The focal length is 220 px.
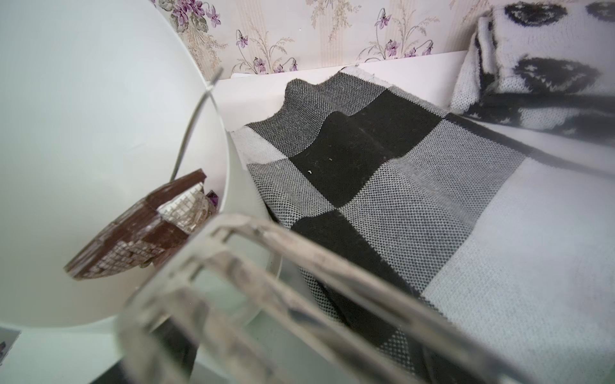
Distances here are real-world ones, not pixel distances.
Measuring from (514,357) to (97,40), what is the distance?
0.27m

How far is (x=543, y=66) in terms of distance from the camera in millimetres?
215

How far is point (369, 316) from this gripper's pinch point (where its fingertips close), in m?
0.05

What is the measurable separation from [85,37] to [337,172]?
176 mm

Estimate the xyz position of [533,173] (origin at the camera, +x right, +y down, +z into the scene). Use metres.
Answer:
(0.184, -0.012, 0.172)

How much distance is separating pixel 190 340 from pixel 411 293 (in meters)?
0.12

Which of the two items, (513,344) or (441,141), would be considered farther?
(441,141)

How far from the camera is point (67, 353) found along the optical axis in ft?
0.55

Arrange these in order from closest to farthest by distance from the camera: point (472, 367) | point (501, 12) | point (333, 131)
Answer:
point (472, 367), point (333, 131), point (501, 12)

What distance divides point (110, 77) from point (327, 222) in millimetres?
159

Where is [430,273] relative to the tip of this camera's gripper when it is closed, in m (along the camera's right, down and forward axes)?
(0.080, 0.000, 0.042)

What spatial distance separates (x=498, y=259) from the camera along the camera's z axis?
5.51 inches

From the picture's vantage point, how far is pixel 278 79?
376 millimetres

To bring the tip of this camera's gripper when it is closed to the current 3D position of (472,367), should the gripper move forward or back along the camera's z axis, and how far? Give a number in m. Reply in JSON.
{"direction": "back", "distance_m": 0.035}

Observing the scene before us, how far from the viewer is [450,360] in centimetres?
6.9

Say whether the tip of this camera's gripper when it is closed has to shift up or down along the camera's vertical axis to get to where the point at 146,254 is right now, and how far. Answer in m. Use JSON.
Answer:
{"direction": "up", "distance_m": 0.020}

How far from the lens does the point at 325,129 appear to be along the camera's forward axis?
221mm

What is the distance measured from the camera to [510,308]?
12.4 centimetres

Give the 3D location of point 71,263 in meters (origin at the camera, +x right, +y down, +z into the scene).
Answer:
(-0.096, 0.028, 0.087)

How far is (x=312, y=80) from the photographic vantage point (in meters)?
0.36

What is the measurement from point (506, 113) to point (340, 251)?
23.6 cm

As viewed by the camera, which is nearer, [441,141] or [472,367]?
[472,367]

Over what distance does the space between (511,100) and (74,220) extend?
37.7 centimetres

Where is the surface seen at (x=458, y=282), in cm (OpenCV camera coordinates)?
(9.5, 5.4, 13.4)

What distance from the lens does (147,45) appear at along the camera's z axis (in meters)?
0.11

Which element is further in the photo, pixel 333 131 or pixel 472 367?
pixel 333 131

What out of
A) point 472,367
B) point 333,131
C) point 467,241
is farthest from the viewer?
point 333,131
